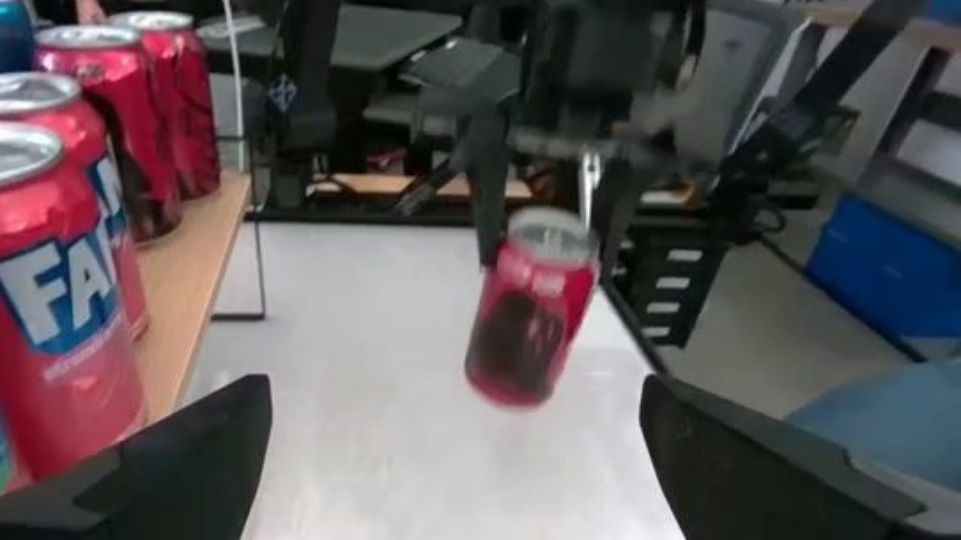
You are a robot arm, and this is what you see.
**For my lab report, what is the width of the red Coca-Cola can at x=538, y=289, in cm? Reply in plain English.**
It's about 5.8 cm across.

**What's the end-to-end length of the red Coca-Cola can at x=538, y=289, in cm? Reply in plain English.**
12.2 cm.

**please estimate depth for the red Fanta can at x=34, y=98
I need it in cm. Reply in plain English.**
It's roughly 21.0 cm from the lens.

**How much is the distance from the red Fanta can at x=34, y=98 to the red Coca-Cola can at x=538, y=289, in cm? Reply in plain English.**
The distance is about 24.7 cm.

